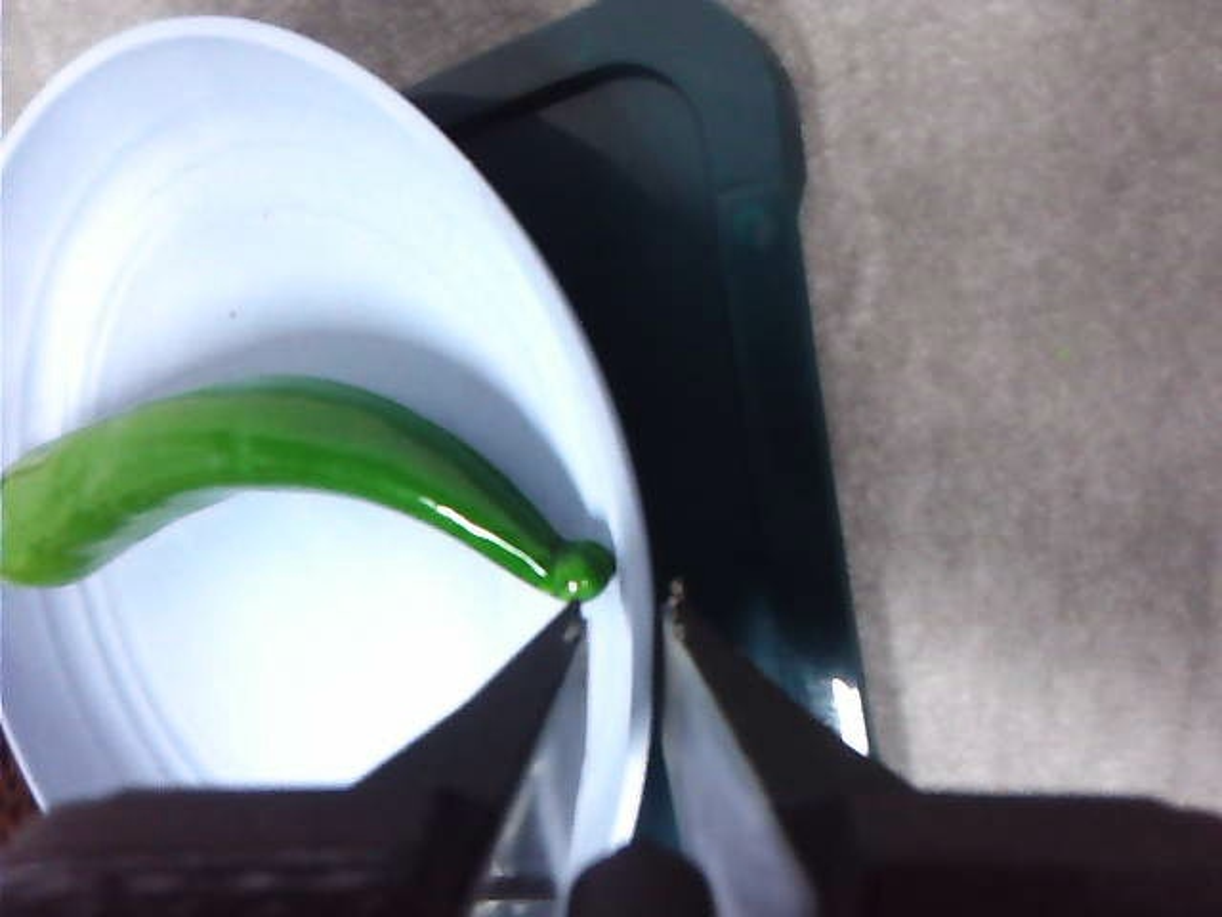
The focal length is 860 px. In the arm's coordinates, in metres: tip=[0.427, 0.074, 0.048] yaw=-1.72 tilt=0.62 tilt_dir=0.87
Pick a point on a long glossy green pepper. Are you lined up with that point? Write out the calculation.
Long glossy green pepper: pixel (100, 488)
Spot straight below the gripper: (647, 655)
Error right in the picture ≈ -0.112 m
Error up in the picture ≈ 0.020 m
Picture right, in the arm's axes = (cos(yaw), sin(yaw)) = (cos(-1.72), sin(-1.72)) = (-0.149, -0.989)
Picture up, in the arm's axes = (-sin(yaw), cos(yaw)) = (0.989, -0.149)
Move = error right · picture right + error up · picture up = -0.112 · (-0.149, -0.989) + 0.020 · (0.989, -0.149) = (0.036, 0.108) m
Goal = tip + move = (0.427, 0.074) + (0.036, 0.108) = (0.463, 0.182) m
Length of the move = √(0.036² + 0.108²) = 0.114 m
Lined up (within 0.02 m)? 0.114 ≥ 0.02, so no
